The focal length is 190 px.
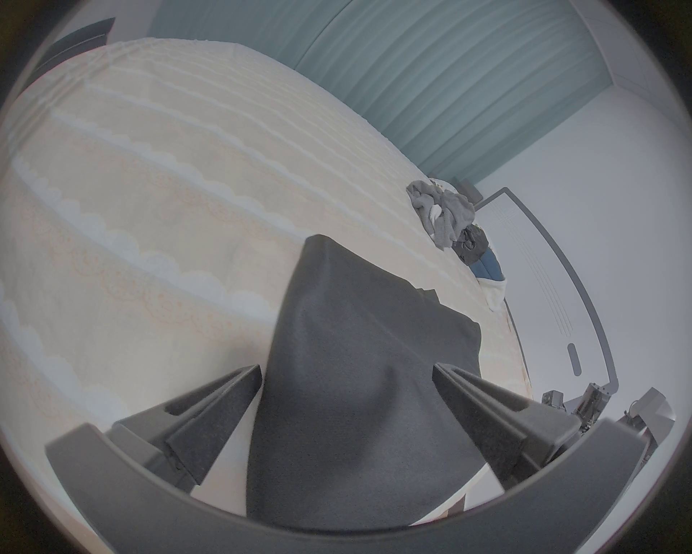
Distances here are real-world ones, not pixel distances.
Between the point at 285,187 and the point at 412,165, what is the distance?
1.082 metres

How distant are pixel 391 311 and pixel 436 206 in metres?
0.393

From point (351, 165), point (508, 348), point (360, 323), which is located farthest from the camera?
point (508, 348)

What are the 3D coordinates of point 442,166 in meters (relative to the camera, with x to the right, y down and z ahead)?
(0.833, -0.956, 1.355)

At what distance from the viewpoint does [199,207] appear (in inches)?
4.14

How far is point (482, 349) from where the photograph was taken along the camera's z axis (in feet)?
1.084

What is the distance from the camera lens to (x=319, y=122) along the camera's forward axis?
1.112 ft

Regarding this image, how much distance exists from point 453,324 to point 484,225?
1.338 m

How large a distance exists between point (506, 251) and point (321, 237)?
4.273 ft

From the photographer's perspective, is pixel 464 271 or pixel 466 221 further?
pixel 464 271

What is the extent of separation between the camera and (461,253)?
53.1 centimetres

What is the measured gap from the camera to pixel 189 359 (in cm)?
6.9

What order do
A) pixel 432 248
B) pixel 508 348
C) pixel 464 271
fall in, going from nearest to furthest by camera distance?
pixel 432 248, pixel 464 271, pixel 508 348

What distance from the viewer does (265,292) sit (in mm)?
114

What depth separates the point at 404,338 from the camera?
15.2cm

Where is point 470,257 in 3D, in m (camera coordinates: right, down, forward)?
(0.410, -0.066, 0.543)

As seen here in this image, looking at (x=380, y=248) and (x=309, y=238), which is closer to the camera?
(x=309, y=238)

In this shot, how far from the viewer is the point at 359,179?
0.979ft

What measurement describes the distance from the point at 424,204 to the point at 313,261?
0.383 meters

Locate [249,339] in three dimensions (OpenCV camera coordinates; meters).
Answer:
(-0.053, 0.035, 0.094)

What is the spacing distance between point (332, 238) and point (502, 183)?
1.766m

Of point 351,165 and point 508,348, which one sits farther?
point 508,348

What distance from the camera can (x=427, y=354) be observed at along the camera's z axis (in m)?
0.166
